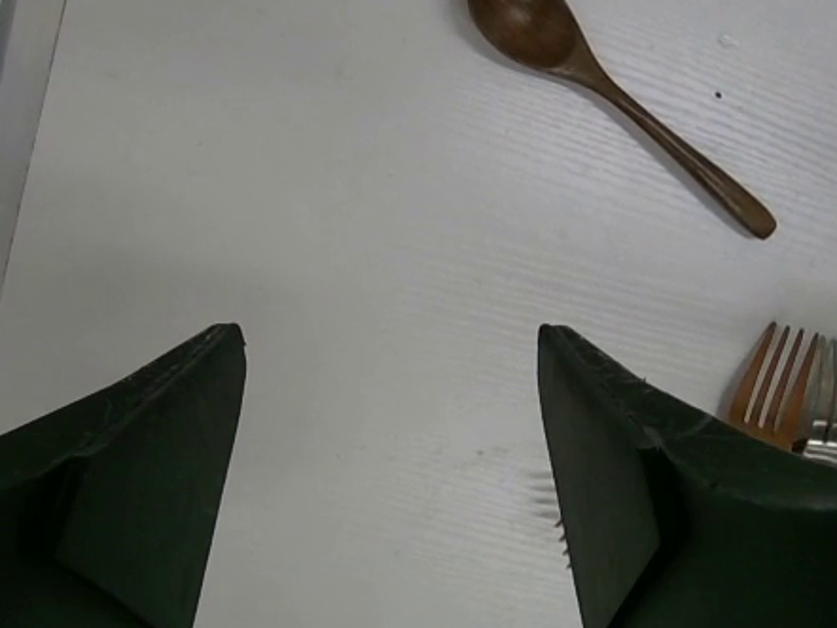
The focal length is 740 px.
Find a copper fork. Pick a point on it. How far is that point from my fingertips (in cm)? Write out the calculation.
Where the fingertips would meet: pixel (385, 341), depth ≈ 14.9 cm
Copper fork: pixel (764, 409), depth ≈ 31.0 cm
Forward = object depth - fingertip depth = 31.0 - 14.9 = 16.1 cm
Right of the fingertips ≈ 15.3 cm
Down from the fingertips ≈ 4.7 cm
Distance = sqrt(forward^2 + right^2 + down^2) = sqrt(16.1^2 + 15.3^2 + 4.7^2) = 22.7 cm
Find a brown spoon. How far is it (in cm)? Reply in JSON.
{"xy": [519, 12], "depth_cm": 26.7}
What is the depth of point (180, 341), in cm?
28.9
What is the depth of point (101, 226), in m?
0.280
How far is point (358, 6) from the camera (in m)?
0.279
